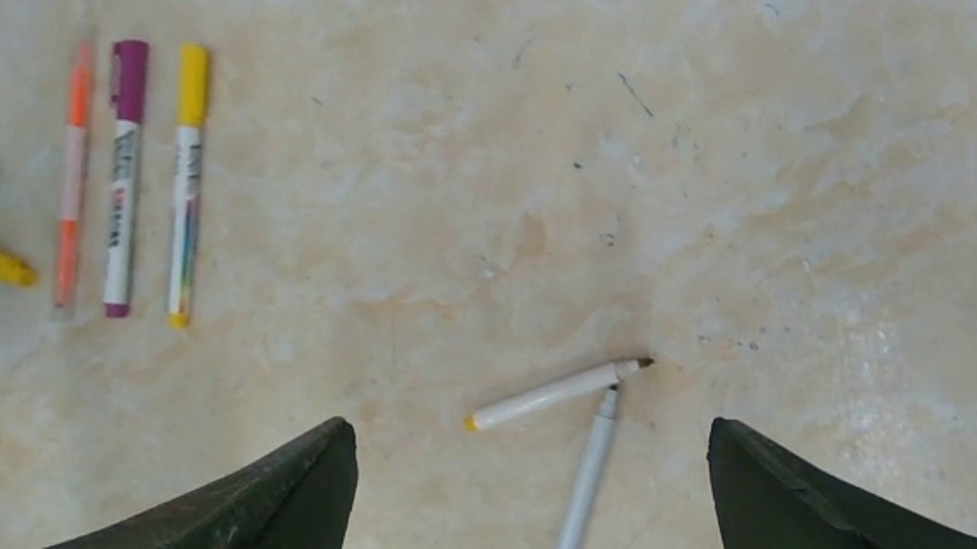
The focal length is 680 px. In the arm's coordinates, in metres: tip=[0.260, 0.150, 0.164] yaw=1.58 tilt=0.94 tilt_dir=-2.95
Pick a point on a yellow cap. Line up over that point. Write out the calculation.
Yellow cap: pixel (194, 57)
Going straight down, the gripper lands at: (620, 403)
Offset right in the image ≈ -0.205 m
Offset up in the image ≈ 0.166 m
Image right, in the arm's axes = (cos(yaw), sin(yaw)) = (cos(1.58), sin(1.58)) = (-0.009, 1.000)
Image up, in the arm's axes = (-sin(yaw), cos(yaw)) = (-1.000, -0.009)
Move = offset right × image right + offset up × image up = -0.205 × (-0.009, 1.000) + 0.166 × (-1.000, -0.009) = (-0.164, -0.206) m
New position = tip + move = (0.260, 0.150) + (-0.164, -0.206) = (0.096, -0.056) m
Distance to move = √((-0.164)² + (-0.206)²) = 0.263 m
Already lined up (within 0.02 m)? 0.263 ≥ 0.02, so no
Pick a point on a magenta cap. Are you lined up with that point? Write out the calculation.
Magenta cap: pixel (128, 54)
Going straight down, the gripper lands at: (620, 403)
Offset right in the image ≈ -0.243 m
Offset up in the image ≈ 0.171 m
Image right, in the arm's axes = (cos(yaw), sin(yaw)) = (cos(1.58), sin(1.58)) = (-0.009, 1.000)
Image up, in the arm's axes = (-sin(yaw), cos(yaw)) = (-1.000, -0.009)
Move = offset right × image right + offset up × image up = -0.243 × (-0.009, 1.000) + 0.171 × (-1.000, -0.009) = (-0.169, -0.245) m
New position = tip + move = (0.260, 0.150) + (-0.169, -0.245) = (0.091, -0.095) m
Distance to move = √((-0.169)² + (-0.245)²) = 0.298 m
Lined up (within 0.02 m)? 0.298 ≥ 0.02, so no
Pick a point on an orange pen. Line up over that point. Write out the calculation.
Orange pen: pixel (81, 66)
Going straight down, the gripper lands at: (620, 403)
Offset right in the image ≈ -0.280 m
Offset up in the image ≈ 0.172 m
Image right, in the arm's axes = (cos(yaw), sin(yaw)) = (cos(1.58), sin(1.58)) = (-0.009, 1.000)
Image up, in the arm's axes = (-sin(yaw), cos(yaw)) = (-1.000, -0.009)
Move = offset right × image right + offset up × image up = -0.280 × (-0.009, 1.000) + 0.172 × (-1.000, -0.009) = (-0.169, -0.282) m
New position = tip + move = (0.260, 0.150) + (-0.169, -0.282) = (0.091, -0.132) m
Distance to move = √((-0.169)² + (-0.282)²) = 0.329 m
Already lined up (within 0.02 m)? 0.329 ≥ 0.02, so no
